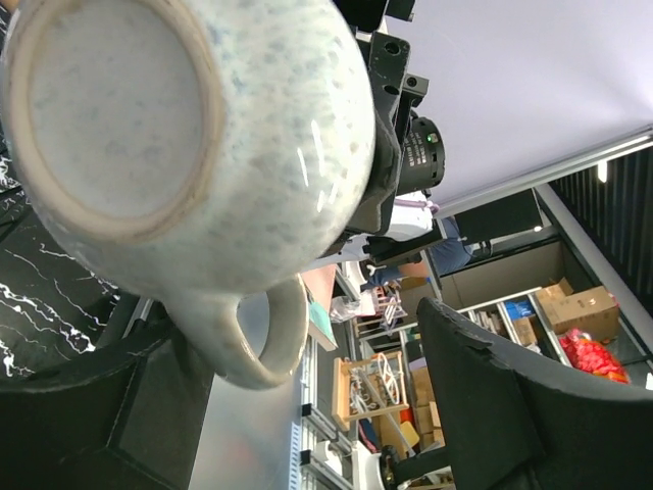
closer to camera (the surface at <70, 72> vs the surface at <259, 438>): surface at <70, 72>
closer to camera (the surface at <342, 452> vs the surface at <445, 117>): surface at <445, 117>
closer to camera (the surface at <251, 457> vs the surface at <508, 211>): surface at <251, 457>
